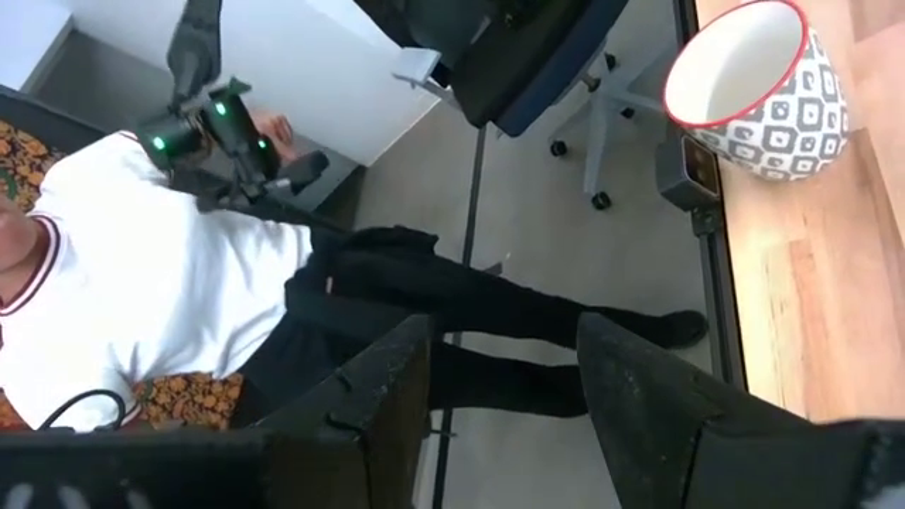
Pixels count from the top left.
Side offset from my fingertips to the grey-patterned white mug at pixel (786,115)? Around 0.178 metres to the right.
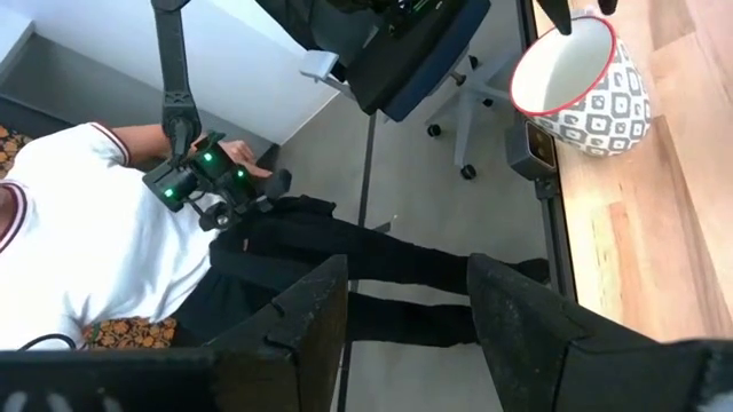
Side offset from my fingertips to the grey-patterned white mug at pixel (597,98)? Around 0.152 metres to the right.
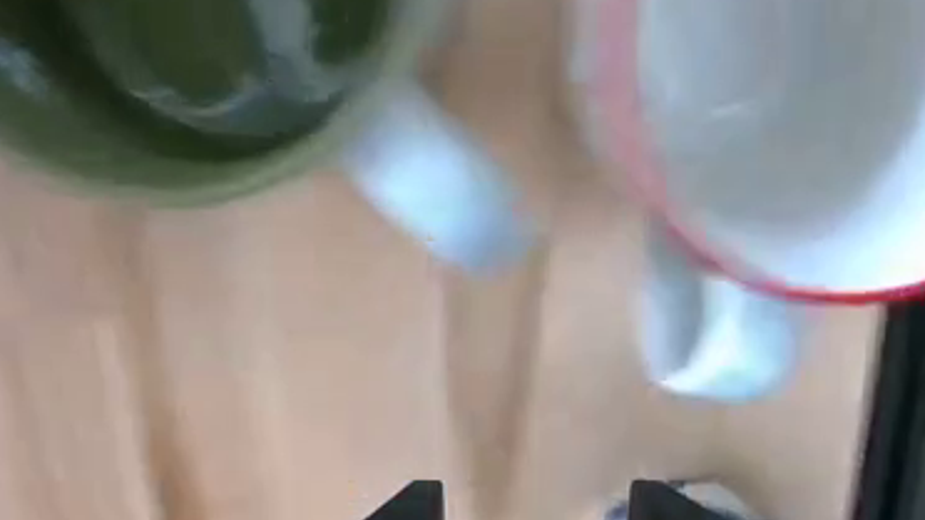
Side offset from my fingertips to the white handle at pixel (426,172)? Around 0.018 metres to the left.
